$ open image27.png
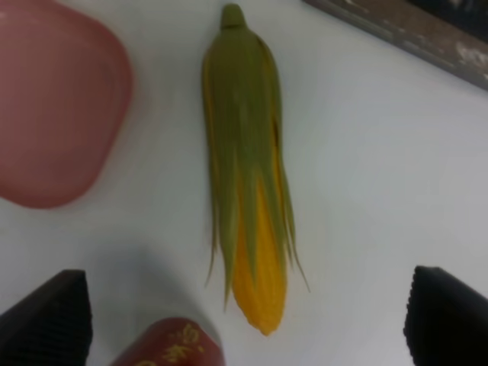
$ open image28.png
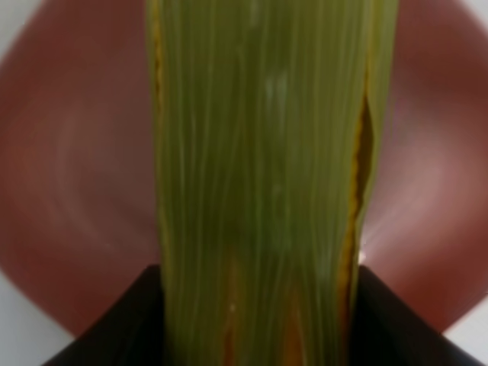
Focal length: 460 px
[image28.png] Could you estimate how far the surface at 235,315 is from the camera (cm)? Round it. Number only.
8
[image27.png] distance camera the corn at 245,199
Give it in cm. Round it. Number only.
27
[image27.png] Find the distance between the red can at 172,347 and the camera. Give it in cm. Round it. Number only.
27
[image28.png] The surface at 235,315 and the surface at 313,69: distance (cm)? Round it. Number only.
4
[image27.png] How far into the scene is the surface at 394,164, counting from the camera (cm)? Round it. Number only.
29
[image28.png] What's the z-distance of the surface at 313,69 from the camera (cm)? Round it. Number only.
7
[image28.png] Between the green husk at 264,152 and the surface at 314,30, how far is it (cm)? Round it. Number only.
2
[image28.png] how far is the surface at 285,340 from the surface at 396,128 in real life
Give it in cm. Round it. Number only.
9
